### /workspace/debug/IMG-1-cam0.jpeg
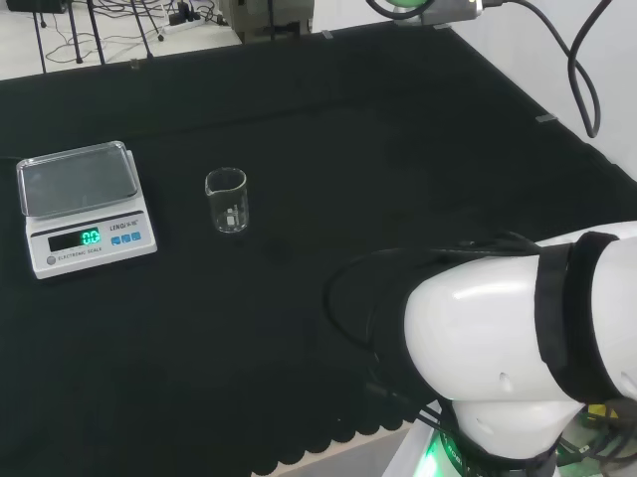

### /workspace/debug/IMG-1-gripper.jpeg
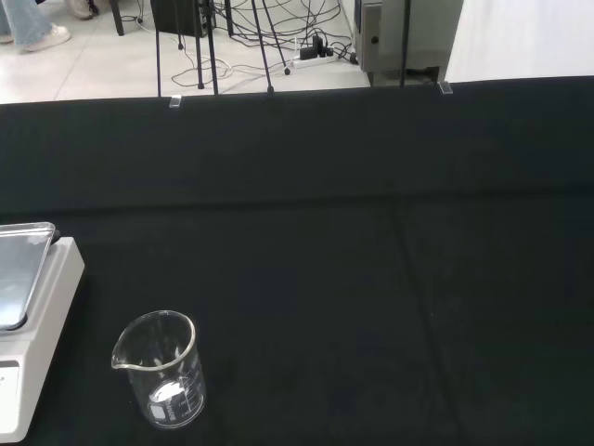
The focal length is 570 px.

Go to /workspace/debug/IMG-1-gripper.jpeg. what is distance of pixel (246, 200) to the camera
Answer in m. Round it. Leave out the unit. 0.8
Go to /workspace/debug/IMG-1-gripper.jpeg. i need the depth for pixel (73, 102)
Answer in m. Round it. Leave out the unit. 1.0
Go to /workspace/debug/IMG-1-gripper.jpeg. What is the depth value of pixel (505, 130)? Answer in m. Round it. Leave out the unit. 0.9
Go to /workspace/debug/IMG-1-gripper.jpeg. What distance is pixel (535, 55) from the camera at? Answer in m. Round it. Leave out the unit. 1.6
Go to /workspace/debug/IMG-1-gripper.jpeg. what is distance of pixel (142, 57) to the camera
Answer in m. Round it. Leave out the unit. 3.1
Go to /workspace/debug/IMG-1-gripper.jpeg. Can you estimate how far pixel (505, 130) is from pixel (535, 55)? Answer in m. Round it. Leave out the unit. 0.8
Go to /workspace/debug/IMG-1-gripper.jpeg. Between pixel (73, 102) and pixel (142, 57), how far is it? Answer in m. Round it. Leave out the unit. 2.3
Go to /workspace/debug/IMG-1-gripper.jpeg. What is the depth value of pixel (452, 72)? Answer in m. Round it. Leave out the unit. 2.2
